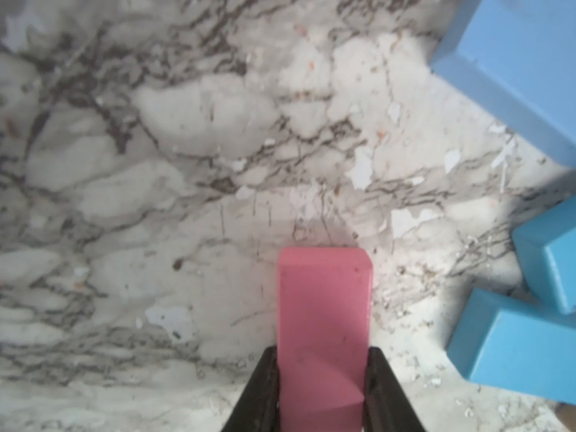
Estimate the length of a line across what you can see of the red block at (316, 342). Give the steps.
True size ≈ 2.7 cm
Opposite edges: (277, 342), (368, 343)
Size in the image = sqrt((368 - 277)^2 + (343 - 342)^2) = 91 px
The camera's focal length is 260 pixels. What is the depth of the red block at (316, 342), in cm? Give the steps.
Depth = focal length * true size / size in the image = 260 * 2.7 / 91 = 7.7 cm
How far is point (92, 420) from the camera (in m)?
0.099
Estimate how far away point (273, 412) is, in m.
0.076
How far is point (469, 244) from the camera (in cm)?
9.7
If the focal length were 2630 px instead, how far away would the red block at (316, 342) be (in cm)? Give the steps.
Depth = focal length * true size / size in the image = 2630 * 2.7 / 91 = 78.0 cm
